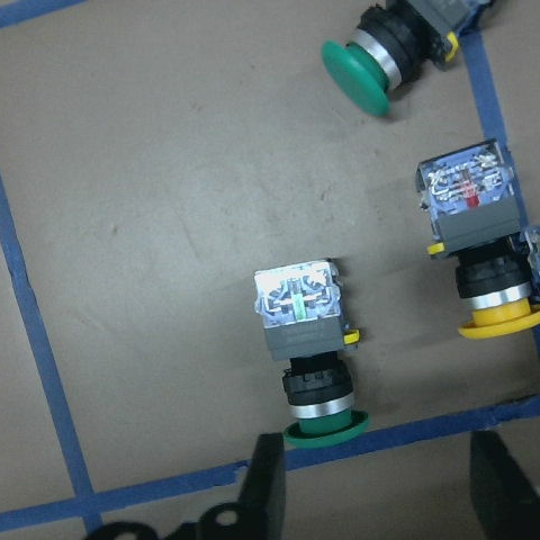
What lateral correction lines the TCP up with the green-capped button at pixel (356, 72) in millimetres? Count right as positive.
-5
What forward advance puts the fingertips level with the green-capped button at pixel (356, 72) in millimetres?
60
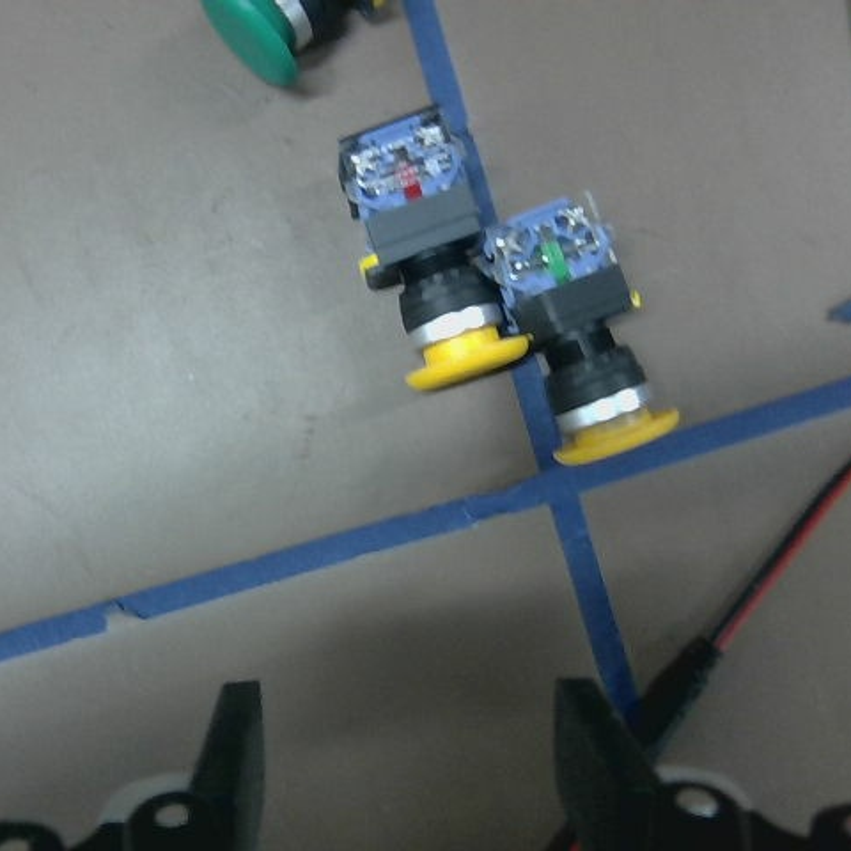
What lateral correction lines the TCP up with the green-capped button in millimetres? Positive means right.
-38
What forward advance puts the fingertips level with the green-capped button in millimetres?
96
